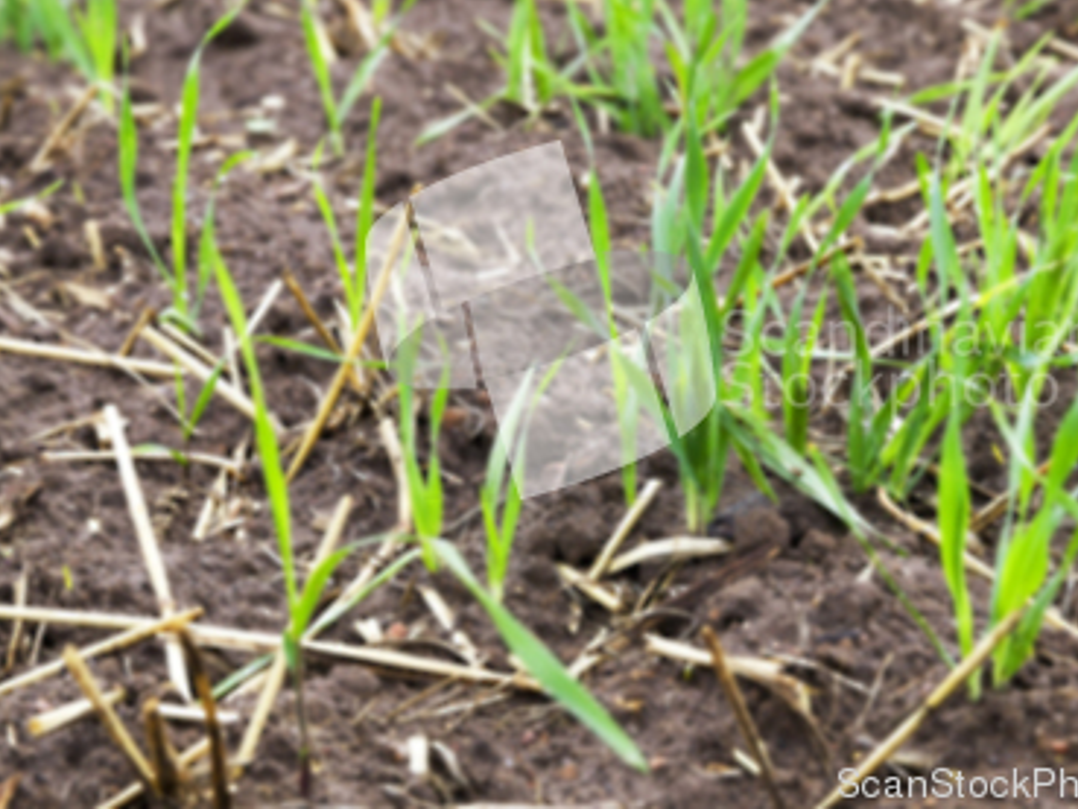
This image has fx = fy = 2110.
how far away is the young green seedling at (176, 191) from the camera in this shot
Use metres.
0.753 metres or so.

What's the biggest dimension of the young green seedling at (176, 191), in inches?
I'd say 4.6 inches.

